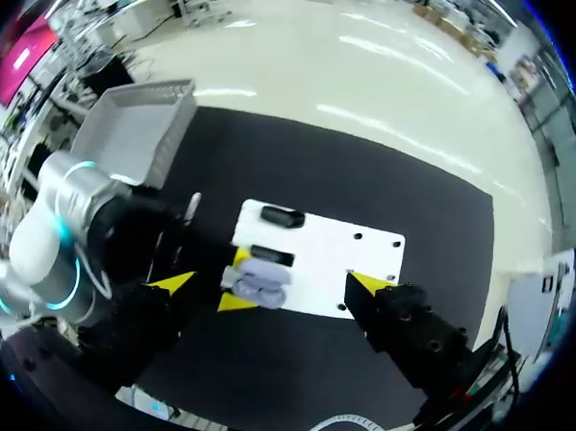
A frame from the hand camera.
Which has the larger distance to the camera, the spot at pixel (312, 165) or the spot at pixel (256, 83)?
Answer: The spot at pixel (256, 83).
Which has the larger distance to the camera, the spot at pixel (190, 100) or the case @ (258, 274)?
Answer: The spot at pixel (190, 100).
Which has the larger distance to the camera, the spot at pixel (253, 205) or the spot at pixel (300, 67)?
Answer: The spot at pixel (300, 67).
